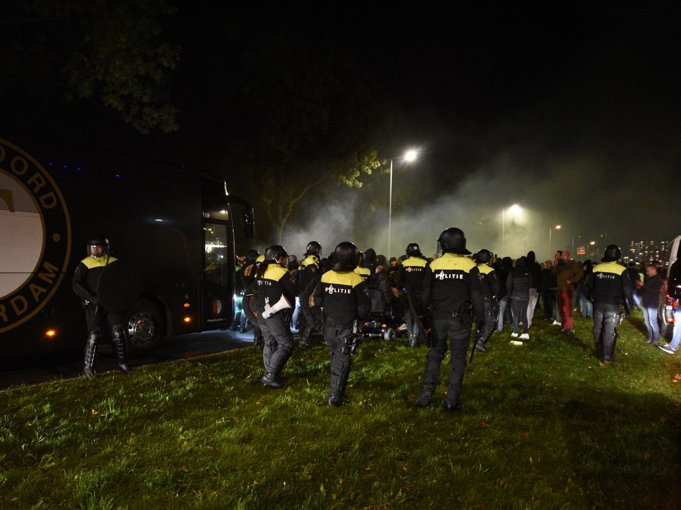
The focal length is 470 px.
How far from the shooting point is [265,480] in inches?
147

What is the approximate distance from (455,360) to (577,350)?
5.59m

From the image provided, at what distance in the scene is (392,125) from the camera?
25547 mm

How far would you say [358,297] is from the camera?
562 centimetres

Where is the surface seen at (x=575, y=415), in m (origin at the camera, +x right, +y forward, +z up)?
(2.77, 5.50, -1.89)

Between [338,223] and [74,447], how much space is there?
3285 centimetres

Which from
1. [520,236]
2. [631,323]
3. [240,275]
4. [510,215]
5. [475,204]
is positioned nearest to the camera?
[240,275]

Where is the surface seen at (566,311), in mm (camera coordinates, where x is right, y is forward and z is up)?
(5725, 11836, -1429)

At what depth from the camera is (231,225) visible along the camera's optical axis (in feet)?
35.2

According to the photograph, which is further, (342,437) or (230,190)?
(230,190)

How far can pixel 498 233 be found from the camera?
6956 cm

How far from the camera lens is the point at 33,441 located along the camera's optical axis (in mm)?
4367

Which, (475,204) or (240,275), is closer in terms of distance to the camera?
(240,275)

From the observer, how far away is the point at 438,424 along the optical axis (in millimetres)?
5078

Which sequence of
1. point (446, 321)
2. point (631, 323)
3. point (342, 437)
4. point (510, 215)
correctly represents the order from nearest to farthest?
point (342, 437), point (446, 321), point (631, 323), point (510, 215)

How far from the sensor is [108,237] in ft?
27.1

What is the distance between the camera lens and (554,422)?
5.25m

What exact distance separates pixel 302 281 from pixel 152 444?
19.9ft

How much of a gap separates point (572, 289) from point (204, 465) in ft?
34.4

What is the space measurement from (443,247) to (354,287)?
3.98 feet

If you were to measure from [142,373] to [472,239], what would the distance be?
199 ft

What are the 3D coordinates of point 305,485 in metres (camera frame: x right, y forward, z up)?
(-0.28, 3.70, -1.83)

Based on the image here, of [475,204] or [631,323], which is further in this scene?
[475,204]
